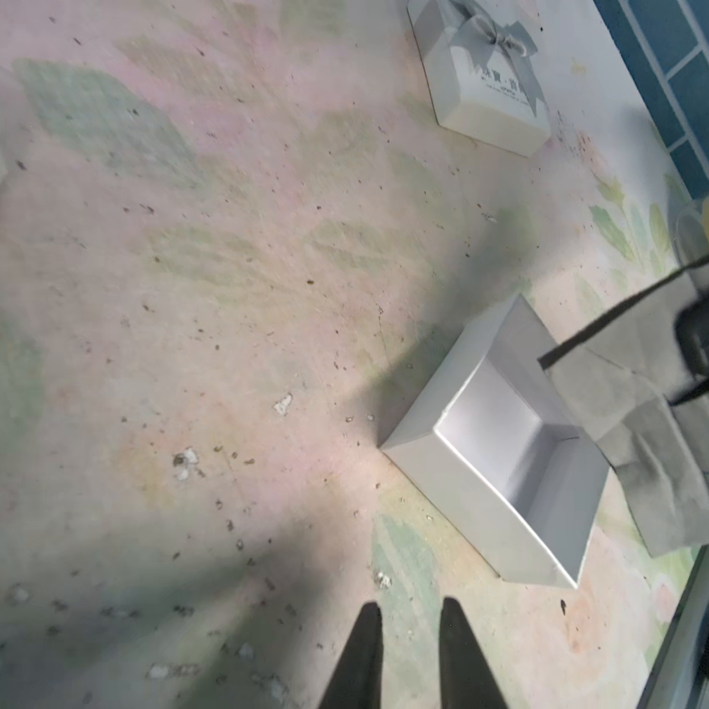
How far do the fingertips need to slide left or right to match up with the bow-topped lid at [483, 67] (mm)?
Answer:
37 right
How far is it, along the gripper's heading, from the fingertips to the bow-topped lid at [483, 67] (mm)? Digits only.
Answer:
188
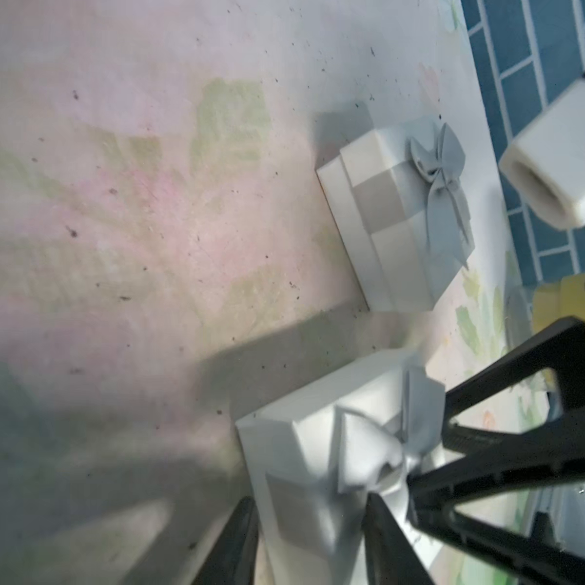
How far do the fingertips need to slide left or right to match up with the white jewelry box at [297, 486] (mm)?
Answer:
3 left
